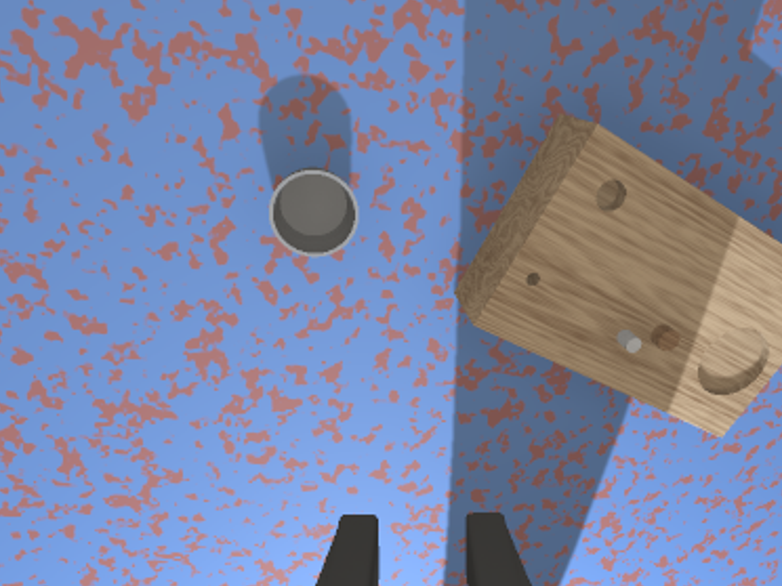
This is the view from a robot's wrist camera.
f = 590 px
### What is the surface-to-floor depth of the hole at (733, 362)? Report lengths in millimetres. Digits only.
6

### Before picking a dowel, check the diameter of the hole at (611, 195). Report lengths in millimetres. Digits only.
15

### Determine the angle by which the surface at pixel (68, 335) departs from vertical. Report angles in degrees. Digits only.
90

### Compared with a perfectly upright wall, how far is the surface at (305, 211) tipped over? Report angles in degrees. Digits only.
90

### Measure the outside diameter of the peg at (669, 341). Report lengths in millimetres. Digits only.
12

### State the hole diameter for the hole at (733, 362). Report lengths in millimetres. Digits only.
44

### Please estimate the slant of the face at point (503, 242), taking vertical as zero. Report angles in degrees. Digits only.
0

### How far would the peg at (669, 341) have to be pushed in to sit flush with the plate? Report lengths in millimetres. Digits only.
8

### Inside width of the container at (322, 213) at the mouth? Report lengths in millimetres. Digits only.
39

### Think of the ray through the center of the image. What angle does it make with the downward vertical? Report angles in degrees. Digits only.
24

